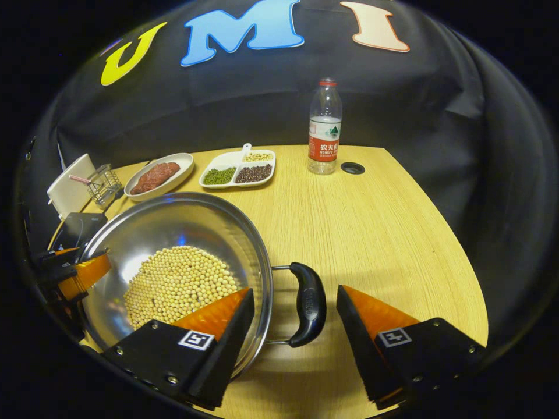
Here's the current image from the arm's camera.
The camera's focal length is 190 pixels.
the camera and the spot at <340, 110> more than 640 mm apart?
no

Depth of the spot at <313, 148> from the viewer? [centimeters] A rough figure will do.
That's 34 cm.

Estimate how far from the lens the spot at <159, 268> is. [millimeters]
203 mm or so.

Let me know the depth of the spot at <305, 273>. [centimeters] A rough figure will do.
Looks like 14 cm.

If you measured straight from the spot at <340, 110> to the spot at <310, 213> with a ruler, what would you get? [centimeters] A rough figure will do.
Estimated: 22 cm.

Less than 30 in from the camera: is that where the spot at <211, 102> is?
yes

